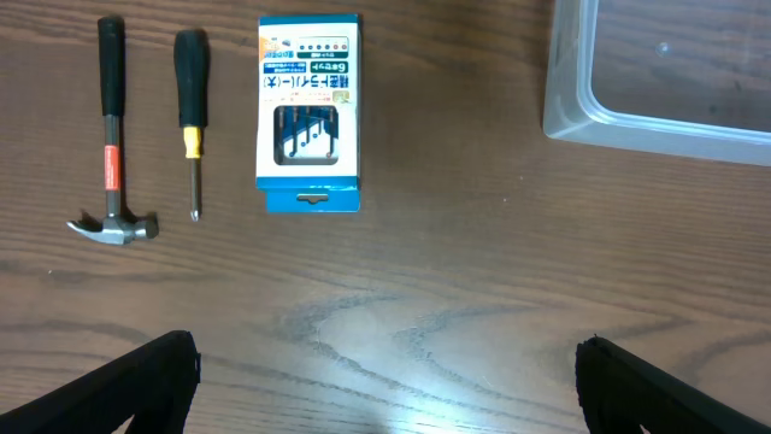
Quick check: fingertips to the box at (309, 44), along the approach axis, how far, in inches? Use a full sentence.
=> In the gripper's forward direction, the gap from the tips to the box at (309, 44) measures 9.8 inches.
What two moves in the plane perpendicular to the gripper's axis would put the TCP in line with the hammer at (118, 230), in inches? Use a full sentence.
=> The alignment correction needed for the hammer at (118, 230) in the gripper frame is 8.4 inches left and 2.8 inches down.
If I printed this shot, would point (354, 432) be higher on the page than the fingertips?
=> No.
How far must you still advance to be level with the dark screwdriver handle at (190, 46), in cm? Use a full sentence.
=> Along the tool axis, the dark screwdriver handle at (190, 46) sits beyond the tool tip by 26.4 centimeters.
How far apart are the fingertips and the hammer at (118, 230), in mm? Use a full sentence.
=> The gap from the gripper tips to the hammer at (118, 230) is around 300 millimeters.
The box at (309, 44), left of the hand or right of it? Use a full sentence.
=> The box at (309, 44) lies to the gripper's left.
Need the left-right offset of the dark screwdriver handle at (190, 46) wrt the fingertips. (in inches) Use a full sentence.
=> The sideways correction needed to align the end effector with the dark screwdriver handle at (190, 46) is 6.2 inches left.
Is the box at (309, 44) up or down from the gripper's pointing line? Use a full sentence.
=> In the gripper frame, pointing straight at the box at (309, 44) requires the gripper to move up.
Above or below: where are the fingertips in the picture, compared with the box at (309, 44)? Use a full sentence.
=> In the picture, the fingertips are below the box at (309, 44).
